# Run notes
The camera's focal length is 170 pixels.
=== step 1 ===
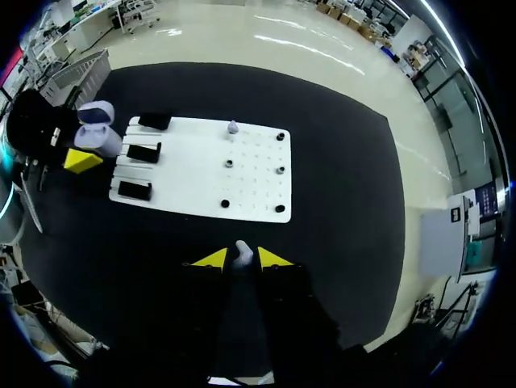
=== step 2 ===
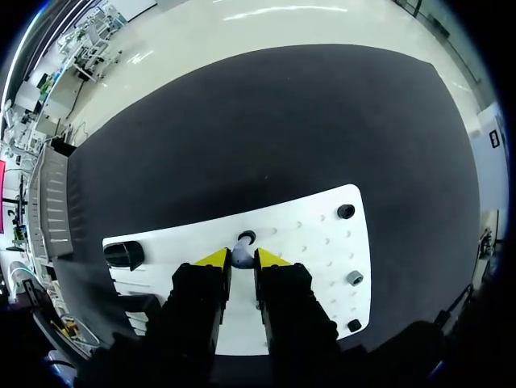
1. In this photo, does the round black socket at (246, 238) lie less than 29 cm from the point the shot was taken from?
yes
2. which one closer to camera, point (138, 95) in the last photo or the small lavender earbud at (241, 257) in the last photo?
the small lavender earbud at (241, 257) in the last photo
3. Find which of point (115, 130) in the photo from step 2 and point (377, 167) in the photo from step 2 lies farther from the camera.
point (115, 130) in the photo from step 2
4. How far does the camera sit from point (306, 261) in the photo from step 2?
about 12.4 cm
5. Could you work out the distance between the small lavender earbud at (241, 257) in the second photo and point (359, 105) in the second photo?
about 17.9 cm
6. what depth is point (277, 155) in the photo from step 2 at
about 14.1 cm
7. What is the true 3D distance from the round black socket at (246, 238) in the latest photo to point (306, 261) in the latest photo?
about 5.3 cm
